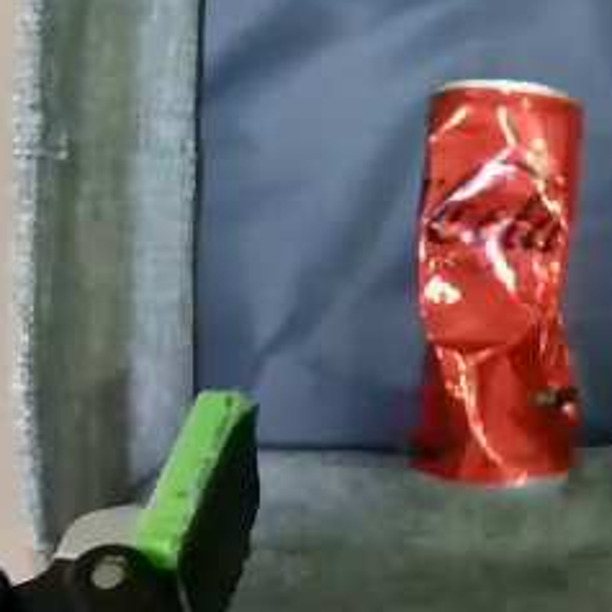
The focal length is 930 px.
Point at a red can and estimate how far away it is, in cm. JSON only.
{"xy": [505, 140], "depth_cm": 28.0}
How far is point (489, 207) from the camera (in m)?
0.28
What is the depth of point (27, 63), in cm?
23.0
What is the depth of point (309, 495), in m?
0.31
